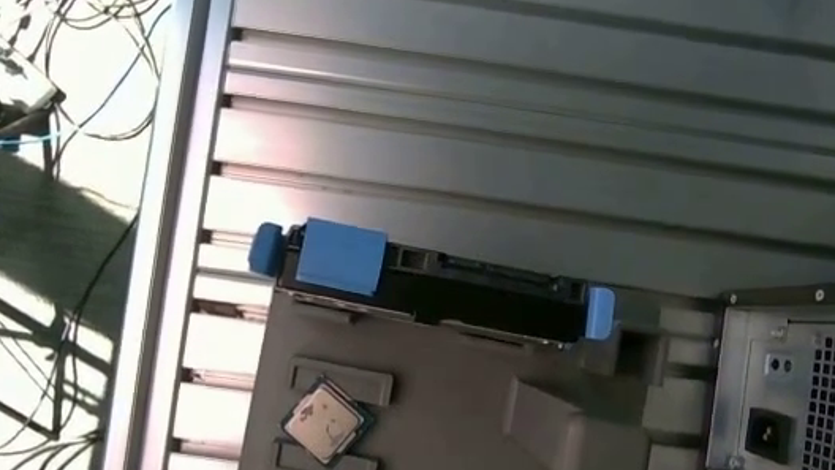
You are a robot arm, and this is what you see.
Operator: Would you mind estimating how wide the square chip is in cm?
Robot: 3.7
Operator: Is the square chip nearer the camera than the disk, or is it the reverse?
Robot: disk
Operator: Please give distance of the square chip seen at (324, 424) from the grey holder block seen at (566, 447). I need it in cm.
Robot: 15.6
